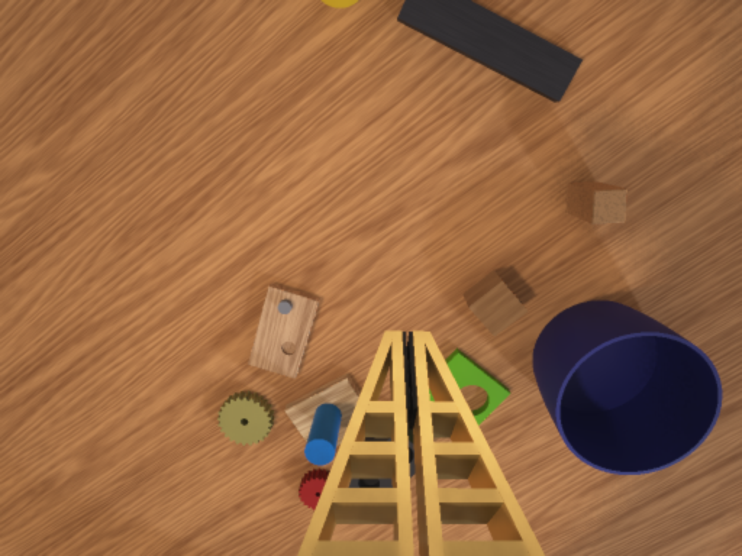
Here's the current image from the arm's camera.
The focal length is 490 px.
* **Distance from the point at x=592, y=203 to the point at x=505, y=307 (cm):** 10.6
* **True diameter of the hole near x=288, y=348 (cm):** 1.4
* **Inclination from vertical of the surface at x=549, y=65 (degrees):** 90
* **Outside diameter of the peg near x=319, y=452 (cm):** 2.6
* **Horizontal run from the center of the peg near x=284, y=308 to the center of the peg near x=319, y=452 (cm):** 11.6
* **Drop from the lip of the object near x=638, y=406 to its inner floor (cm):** 8.0
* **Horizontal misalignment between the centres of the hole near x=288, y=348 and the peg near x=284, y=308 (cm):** 4.2
